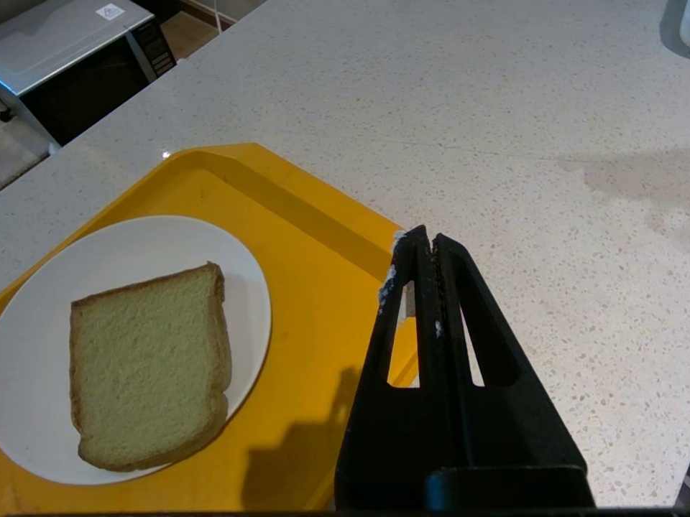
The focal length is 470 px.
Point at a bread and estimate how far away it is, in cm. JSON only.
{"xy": [148, 327], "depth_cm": 33.9}
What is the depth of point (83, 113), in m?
1.489
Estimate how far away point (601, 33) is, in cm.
54.0
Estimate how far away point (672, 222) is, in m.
0.405
